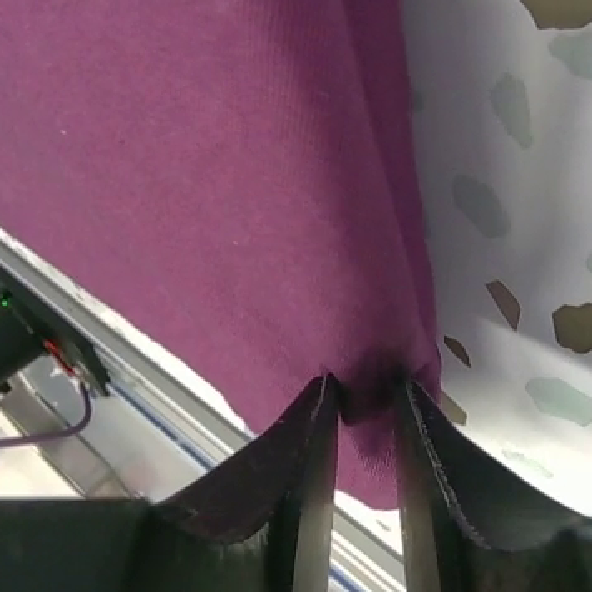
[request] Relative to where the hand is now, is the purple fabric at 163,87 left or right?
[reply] left
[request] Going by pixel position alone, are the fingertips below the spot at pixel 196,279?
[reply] yes
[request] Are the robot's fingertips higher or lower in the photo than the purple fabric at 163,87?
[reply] lower
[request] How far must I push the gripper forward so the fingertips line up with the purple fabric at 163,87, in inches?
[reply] approx. 1.8 in
